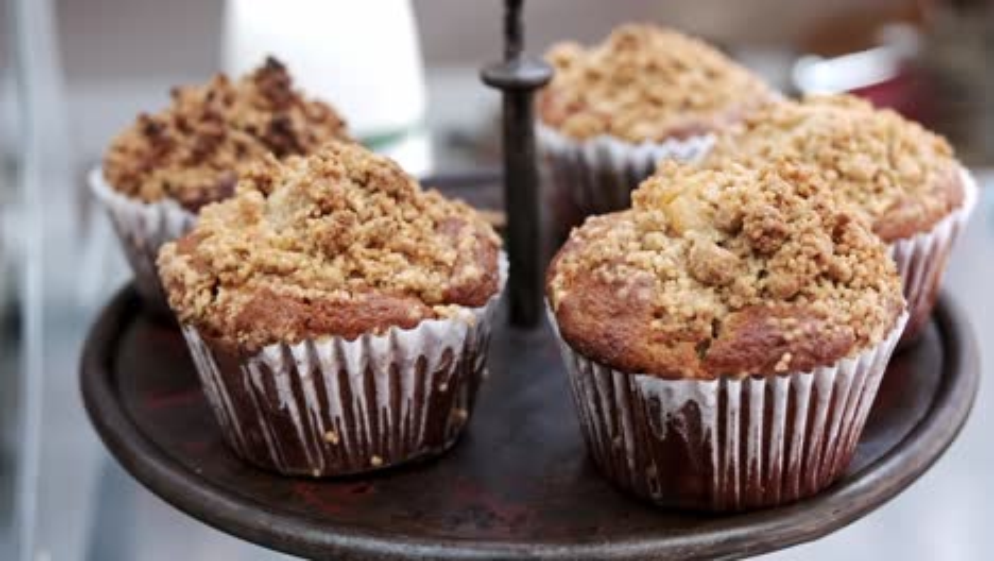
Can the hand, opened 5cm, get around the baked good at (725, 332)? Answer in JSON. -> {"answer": false}
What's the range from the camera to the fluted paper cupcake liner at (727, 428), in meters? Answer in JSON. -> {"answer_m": 0.438}
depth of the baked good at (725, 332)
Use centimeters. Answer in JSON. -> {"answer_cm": 42.8}
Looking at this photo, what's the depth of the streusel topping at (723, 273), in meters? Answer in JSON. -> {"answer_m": 0.432}
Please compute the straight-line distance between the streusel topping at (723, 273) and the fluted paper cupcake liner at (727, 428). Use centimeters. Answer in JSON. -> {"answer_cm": 3.3}
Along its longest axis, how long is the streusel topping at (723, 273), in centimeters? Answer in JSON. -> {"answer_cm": 7.2}
